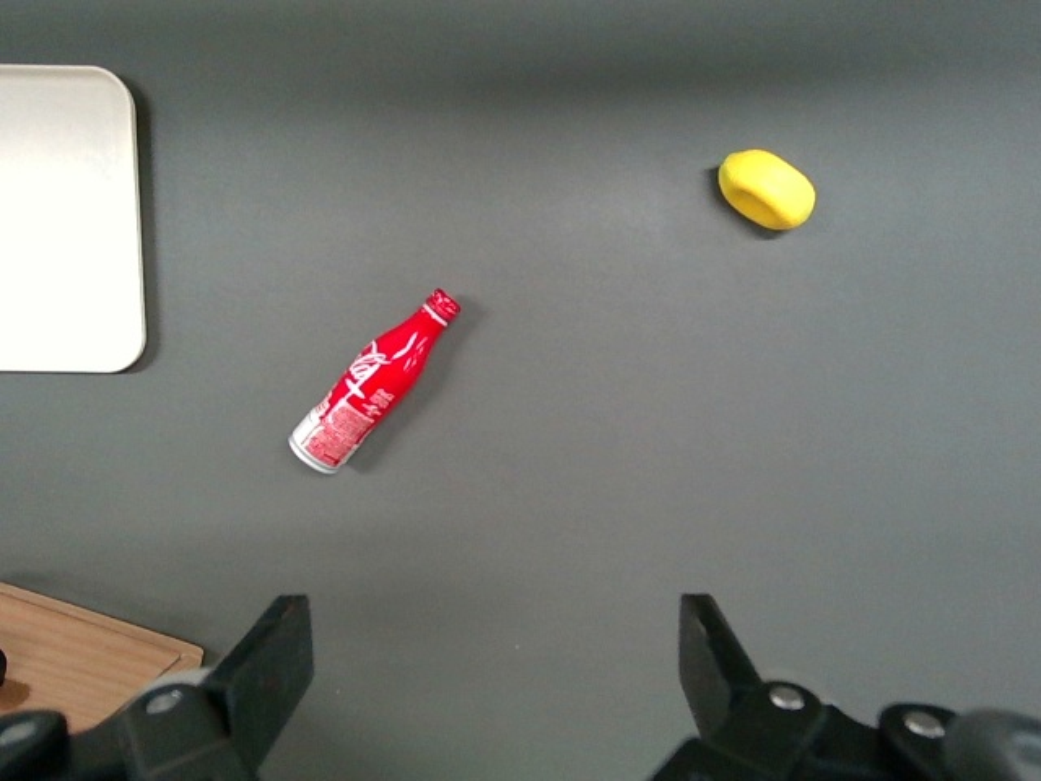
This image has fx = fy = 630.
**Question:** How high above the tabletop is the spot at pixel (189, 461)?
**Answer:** About 0.000 meters

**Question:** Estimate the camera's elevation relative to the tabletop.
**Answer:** About 0.574 meters

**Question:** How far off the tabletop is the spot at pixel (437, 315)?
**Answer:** About 0.042 meters

